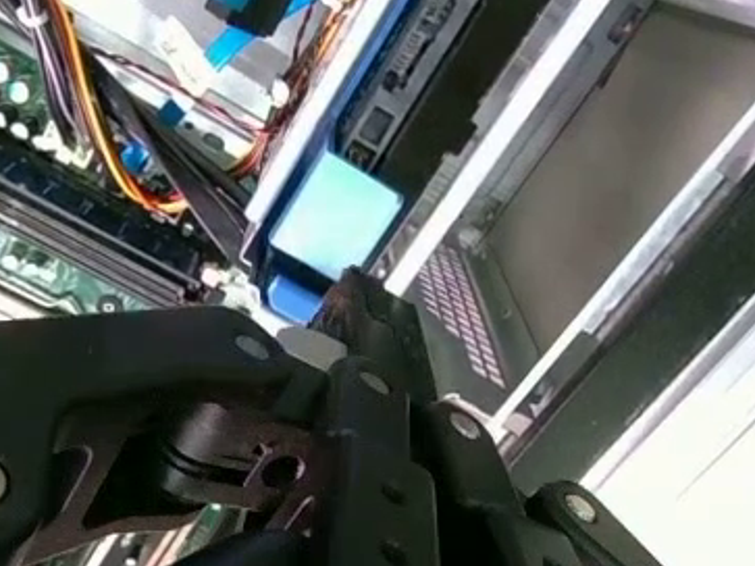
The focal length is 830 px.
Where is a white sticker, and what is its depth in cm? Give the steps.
Pixel: (181, 53)
Edge pixels: (163, 27), (207, 90)
Size in pixels = √((207 - 163)² + (90 - 27)²) = 77 px
Physical size ≈ 2.5 cm
Distance = focal length × physical size / size in pixels = 830 × 2.5 / 77 = 26.9 cm
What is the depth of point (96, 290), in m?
0.359
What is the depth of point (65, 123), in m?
0.283
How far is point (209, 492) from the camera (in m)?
0.116
